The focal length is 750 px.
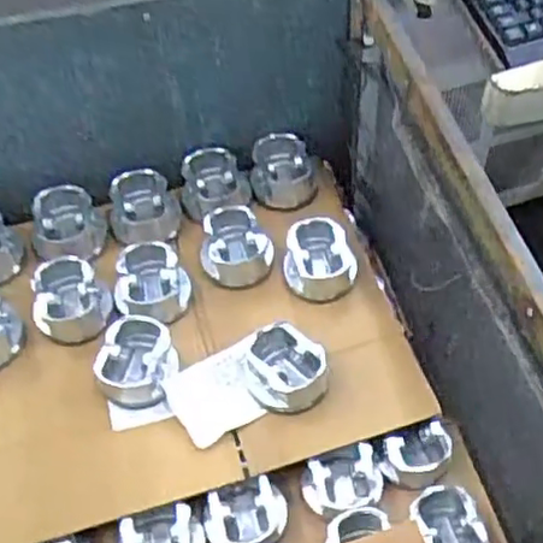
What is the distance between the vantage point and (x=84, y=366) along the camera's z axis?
0.945m

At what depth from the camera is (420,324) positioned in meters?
1.033

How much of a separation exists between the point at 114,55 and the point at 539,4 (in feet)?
1.662

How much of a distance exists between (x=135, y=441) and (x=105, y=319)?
0.575 ft

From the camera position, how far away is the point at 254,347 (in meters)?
0.908

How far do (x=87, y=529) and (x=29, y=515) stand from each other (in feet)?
0.203

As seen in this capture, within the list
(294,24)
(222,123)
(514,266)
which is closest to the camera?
(514,266)

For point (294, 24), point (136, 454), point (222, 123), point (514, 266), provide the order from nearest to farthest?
1. point (514, 266)
2. point (136, 454)
3. point (294, 24)
4. point (222, 123)

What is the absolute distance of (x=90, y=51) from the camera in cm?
92.3

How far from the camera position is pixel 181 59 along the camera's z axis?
972 mm

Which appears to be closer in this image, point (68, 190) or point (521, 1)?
point (521, 1)

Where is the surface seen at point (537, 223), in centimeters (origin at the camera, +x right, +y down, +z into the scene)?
(58.4, -10.6, 161.5)

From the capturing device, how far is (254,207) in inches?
43.26

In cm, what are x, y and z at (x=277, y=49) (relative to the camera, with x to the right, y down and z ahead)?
(1.0, -27.8, 98.5)

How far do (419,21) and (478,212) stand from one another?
1.202 feet

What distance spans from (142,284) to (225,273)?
10.5 cm

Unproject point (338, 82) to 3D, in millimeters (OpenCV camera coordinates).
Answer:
(92, -250, 1025)

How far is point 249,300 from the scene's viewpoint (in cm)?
98.1

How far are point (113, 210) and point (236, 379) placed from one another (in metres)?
0.304

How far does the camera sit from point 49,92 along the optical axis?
95.2 cm

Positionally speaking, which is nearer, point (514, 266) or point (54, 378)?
point (514, 266)

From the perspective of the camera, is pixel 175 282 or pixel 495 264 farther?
pixel 175 282

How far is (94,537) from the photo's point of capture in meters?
0.851
